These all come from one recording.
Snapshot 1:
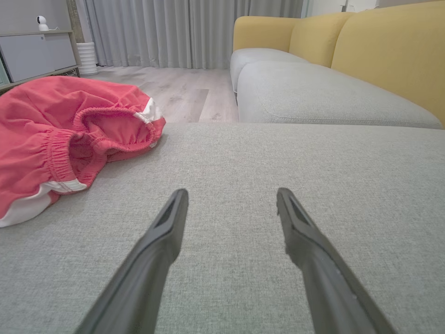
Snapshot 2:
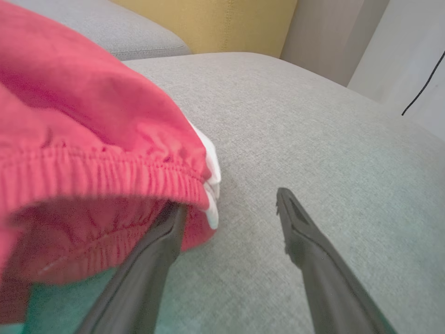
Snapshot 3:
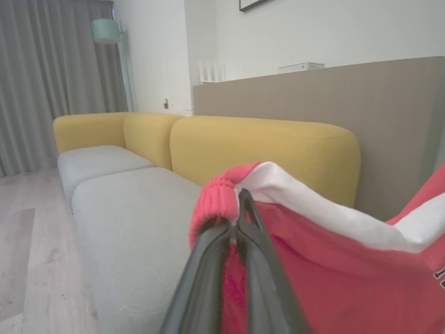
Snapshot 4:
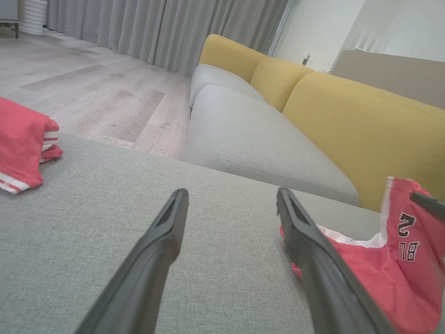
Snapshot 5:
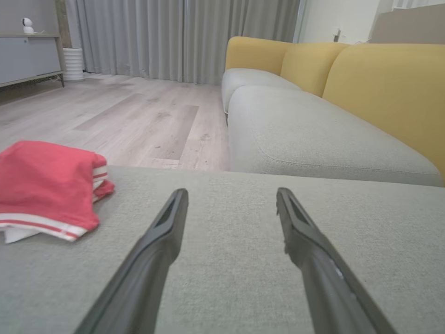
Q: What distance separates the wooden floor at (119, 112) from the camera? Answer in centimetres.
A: 187.7
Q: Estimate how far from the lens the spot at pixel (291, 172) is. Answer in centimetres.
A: 54.9
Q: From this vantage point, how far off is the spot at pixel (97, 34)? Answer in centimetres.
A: 322.3
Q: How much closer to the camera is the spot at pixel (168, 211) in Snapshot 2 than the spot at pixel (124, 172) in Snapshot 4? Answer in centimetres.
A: 24.9
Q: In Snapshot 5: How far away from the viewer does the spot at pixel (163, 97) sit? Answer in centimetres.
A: 247.6
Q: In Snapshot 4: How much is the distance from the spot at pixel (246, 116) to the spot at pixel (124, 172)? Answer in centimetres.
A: 68.9
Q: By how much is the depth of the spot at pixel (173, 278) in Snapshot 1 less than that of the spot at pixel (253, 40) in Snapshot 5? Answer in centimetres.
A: 237.0
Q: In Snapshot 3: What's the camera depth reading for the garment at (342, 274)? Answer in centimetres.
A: 12.3
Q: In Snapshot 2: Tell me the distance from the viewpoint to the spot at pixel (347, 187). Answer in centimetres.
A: 20.5
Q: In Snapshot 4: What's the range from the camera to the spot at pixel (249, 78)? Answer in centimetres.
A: 270.4
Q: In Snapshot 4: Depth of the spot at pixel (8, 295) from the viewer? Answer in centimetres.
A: 16.3
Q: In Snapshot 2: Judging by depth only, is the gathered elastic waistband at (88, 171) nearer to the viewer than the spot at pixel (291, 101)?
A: Yes.
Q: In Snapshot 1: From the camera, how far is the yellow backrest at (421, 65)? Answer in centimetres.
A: 76.0
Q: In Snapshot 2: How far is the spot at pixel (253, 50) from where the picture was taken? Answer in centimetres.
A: 66.4
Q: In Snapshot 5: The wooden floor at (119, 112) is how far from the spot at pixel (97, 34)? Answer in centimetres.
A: 214.9
